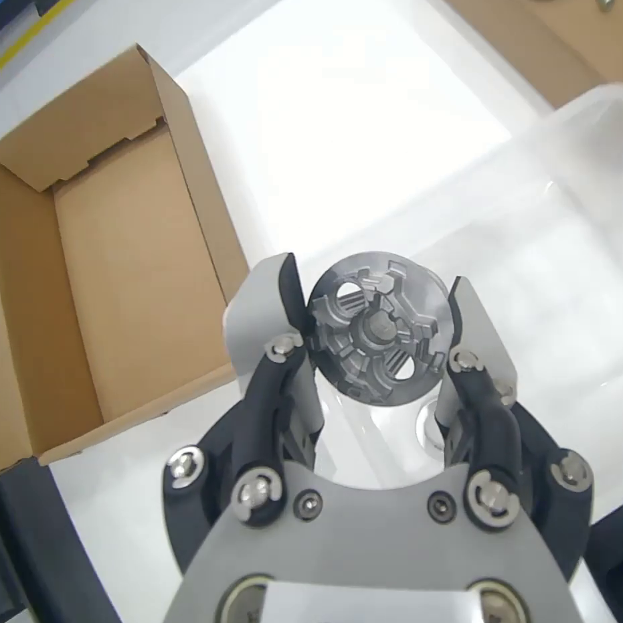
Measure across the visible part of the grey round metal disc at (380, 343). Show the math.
Actual size ≈ 5.8 cm
Edges: (380, 251), (380, 406)
Size in pixels = 406 − 251 = 155 px
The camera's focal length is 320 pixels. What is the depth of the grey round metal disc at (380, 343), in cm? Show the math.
Depth = focal length × actual size ÷ size in pixels = 320 × 5.8 ÷ 155 = 12.0 cm
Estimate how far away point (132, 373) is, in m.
0.322
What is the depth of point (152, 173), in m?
0.344
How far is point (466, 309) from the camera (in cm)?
11.3
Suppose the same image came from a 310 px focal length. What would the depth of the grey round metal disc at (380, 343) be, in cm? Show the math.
Depth = focal length × actual size ÷ size in pixels = 310 × 5.8 ÷ 155 = 11.6 cm
